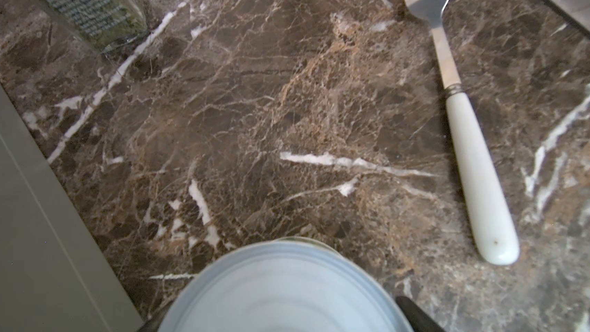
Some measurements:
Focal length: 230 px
### Shift needed to aim at the white-handled fork near (475, 173), excluding any forward motion?
9.4cm to the right, 3.7cm up

### How far past the fingertips, in the pointing direction, is the white-handled fork near (475, 173)?
about 4.2cm

